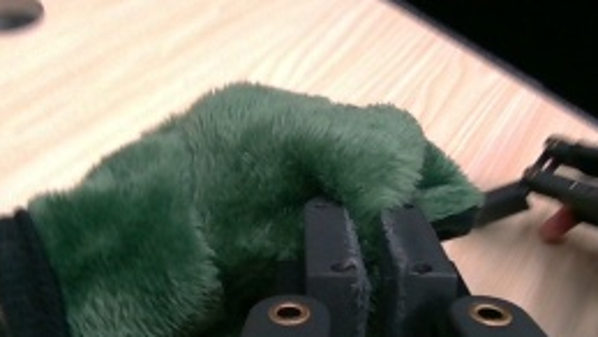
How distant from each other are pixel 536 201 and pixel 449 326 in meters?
0.298

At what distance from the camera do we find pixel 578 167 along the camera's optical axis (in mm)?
283

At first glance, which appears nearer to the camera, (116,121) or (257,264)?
(257,264)

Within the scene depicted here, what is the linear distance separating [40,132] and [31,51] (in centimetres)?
7.0

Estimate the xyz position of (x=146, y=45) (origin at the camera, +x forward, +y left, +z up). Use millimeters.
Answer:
(352, 104, 84)

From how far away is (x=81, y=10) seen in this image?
1.183 ft

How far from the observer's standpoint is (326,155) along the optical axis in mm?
113

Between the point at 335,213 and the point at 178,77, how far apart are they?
259 mm

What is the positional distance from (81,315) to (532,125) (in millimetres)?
374

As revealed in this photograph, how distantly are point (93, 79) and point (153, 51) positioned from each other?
0.048 m

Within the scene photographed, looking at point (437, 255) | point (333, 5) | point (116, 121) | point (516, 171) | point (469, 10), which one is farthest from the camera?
point (469, 10)

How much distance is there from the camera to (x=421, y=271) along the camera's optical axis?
0.269 feet

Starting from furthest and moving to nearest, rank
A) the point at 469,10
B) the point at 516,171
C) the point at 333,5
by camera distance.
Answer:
the point at 469,10
the point at 333,5
the point at 516,171

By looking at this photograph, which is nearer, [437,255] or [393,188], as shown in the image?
[437,255]

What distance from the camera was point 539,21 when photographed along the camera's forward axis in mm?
754

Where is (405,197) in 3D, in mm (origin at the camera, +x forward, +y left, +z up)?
(110, -24, -6)

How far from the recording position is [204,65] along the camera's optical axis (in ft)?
1.153

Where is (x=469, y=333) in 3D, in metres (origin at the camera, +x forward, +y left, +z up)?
(0.066, -0.023, -0.022)

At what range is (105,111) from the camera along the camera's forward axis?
1.006 ft

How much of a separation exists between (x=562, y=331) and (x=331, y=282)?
0.253m

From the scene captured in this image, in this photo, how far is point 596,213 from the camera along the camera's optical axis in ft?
0.856

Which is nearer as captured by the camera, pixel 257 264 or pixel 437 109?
pixel 257 264

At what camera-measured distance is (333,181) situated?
4.43 inches
